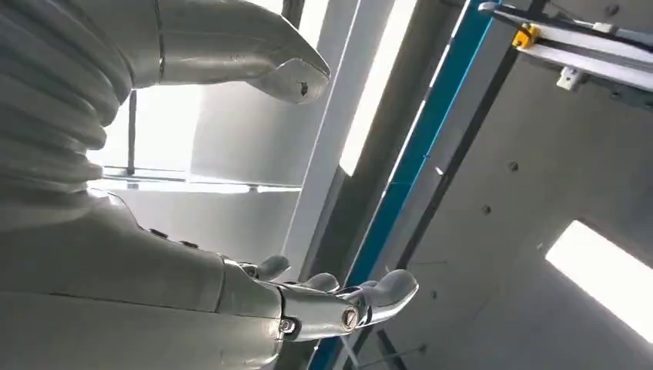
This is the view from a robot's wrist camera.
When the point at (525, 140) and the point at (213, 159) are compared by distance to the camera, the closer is the point at (525, 140).
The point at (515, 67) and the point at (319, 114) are 1.28 m apart.
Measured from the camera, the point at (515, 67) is 1.81 m away.
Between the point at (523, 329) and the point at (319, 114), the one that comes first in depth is the point at (523, 329).
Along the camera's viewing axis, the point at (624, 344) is 1.42 m out.
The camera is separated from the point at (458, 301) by 2.10 m.
